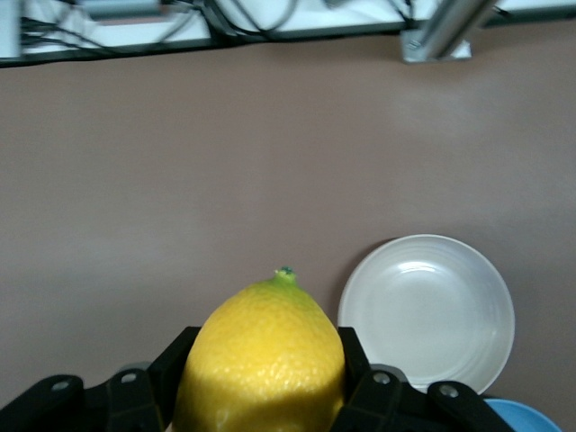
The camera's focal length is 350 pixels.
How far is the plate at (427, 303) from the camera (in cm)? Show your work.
True span ~ 20.0 cm
Opposite edges: (356, 268), (508, 354)
Span in the image = sqrt((508 - 356)**2 + (354 - 268)**2) = 175 px
Depth = focal length * true span / span in the image = 350 * 20.0 / 175 = 40.0 cm
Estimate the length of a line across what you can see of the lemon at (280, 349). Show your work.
True span ~ 5.6 cm
Opposite edges: (191, 349), (342, 349)
Span in the image = 342 - 191 = 151 px
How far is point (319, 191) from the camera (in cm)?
42.6
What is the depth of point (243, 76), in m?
0.435
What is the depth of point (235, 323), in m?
0.127
